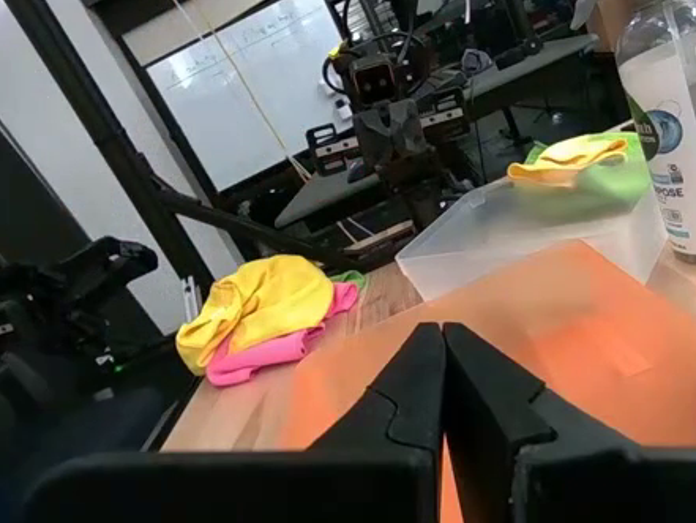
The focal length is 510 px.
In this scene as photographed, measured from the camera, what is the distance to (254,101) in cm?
365.7

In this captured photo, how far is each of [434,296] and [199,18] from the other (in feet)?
13.382

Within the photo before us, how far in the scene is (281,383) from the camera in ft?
1.925

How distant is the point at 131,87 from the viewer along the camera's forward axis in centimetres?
360.2

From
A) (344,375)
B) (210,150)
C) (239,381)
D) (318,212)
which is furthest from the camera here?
(210,150)

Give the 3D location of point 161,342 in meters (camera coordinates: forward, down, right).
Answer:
(0.919, 0.139, -0.318)

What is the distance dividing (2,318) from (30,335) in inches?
1.65

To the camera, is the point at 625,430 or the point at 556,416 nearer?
the point at 556,416

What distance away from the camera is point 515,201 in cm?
65.5

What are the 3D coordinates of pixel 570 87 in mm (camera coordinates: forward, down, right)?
(1061, -375, 481)

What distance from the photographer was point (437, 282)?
1.784 feet

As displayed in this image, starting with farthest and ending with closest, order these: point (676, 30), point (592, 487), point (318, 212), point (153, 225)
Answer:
point (318, 212)
point (153, 225)
point (676, 30)
point (592, 487)

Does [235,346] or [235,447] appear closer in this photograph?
[235,447]

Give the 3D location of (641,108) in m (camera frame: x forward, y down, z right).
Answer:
(0.374, -0.119, 0.227)

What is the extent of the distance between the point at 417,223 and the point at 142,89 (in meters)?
3.446

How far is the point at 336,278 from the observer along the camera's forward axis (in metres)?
0.788

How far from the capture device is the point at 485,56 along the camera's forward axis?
1.374 metres

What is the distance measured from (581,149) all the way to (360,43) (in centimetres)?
30.7

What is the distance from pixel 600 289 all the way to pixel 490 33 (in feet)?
4.287

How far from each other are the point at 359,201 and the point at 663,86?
85.8 centimetres

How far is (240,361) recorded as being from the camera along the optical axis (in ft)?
2.110

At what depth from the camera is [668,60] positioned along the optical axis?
34.4 centimetres

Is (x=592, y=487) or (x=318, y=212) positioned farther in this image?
(x=318, y=212)
